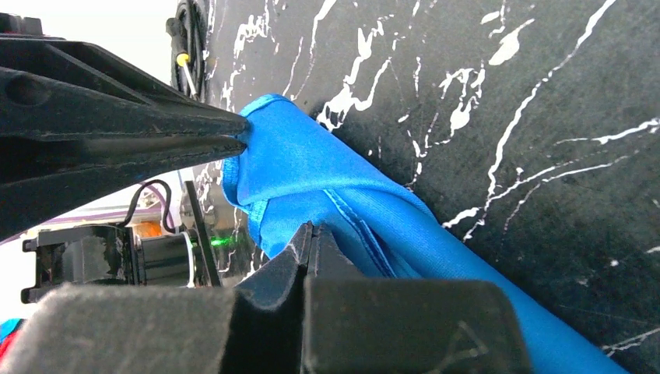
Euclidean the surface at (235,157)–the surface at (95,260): 9.5 in
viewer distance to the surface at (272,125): 6.1 in
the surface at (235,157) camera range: 6.7 in
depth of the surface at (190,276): 14.7 in
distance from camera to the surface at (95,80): 5.1 in
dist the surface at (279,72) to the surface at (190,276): 10.5 in
